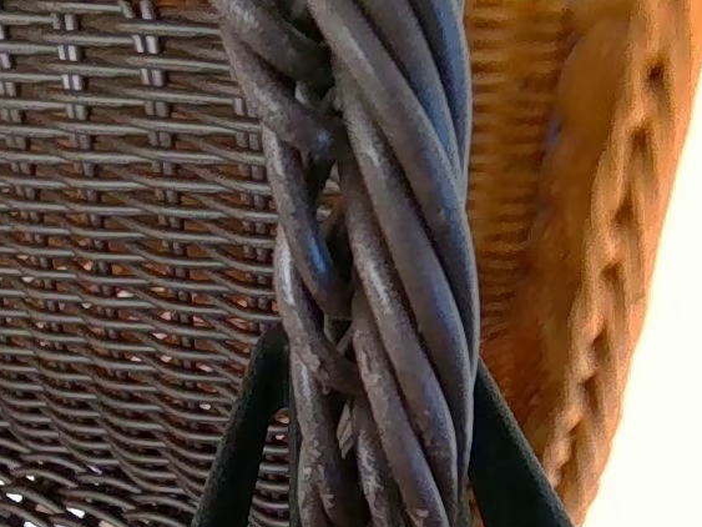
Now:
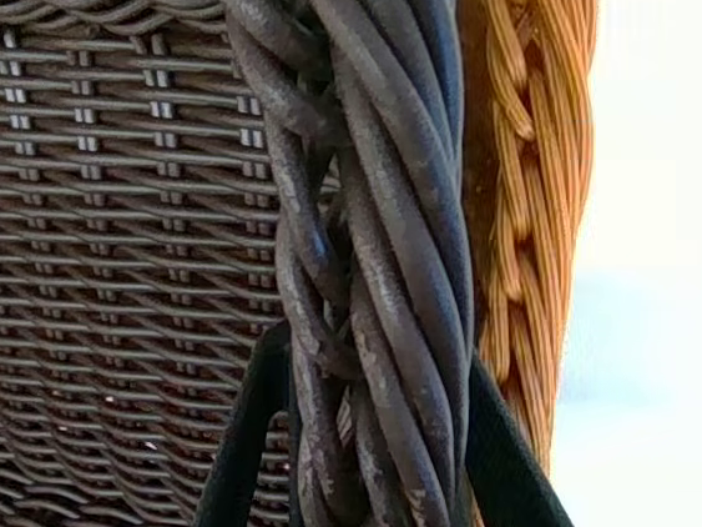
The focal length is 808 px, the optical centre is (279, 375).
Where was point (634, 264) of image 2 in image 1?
[700, 187]
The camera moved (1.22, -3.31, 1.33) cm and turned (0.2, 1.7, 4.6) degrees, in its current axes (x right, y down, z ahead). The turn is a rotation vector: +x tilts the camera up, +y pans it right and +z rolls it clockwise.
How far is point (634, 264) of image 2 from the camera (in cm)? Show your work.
In image 1: (700, 187)
Lens distortion: small
Corrected for the turn = (700, 187) rotated by (-0.2, -1.7, -4.6) degrees = (654, 161)
Shift in y = 161 − 264 = -103 px
Pixels from centre = 161 − 375 = -214 px
Depth = (focal length × move down − pixels from centre × move ahead) ÷ shift = (808 × (-3.31) − (-214) × 1.33) ÷ (-103) = (-2674.48 − (-284.62)) ÷ (-103) = -2389.86 ÷ (-103) = 23.2 cm
